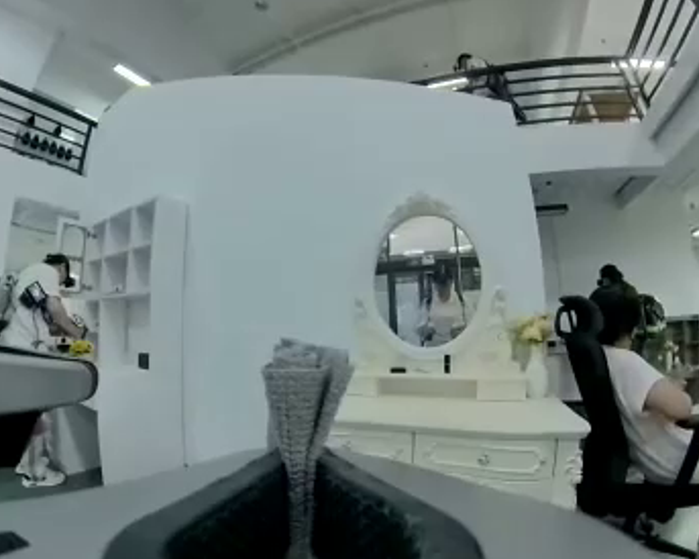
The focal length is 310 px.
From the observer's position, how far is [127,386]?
1371mm

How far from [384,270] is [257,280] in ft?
2.247

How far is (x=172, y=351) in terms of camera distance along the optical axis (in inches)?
66.14

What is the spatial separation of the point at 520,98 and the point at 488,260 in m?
2.875

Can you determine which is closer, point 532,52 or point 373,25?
point 532,52

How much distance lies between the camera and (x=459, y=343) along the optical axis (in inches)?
46.93

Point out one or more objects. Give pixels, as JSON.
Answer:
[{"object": "oval mirror", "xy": [424, 272]}, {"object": "grey cloth", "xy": [304, 404]}]

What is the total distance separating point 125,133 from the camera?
2.344 metres

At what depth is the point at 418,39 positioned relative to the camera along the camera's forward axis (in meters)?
4.467

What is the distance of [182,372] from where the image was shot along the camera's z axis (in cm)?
173.1

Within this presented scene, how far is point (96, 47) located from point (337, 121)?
4508 millimetres

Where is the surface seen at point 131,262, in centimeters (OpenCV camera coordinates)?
(-140.3, -12.9, 170.4)

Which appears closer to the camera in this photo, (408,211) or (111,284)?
(408,211)

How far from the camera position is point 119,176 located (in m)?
2.258

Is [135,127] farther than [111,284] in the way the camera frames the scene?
Yes

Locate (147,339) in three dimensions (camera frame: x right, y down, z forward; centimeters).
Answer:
(-126.9, 37.4, 167.4)

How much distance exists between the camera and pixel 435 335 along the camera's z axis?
1.266 meters

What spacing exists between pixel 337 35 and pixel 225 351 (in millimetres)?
5413
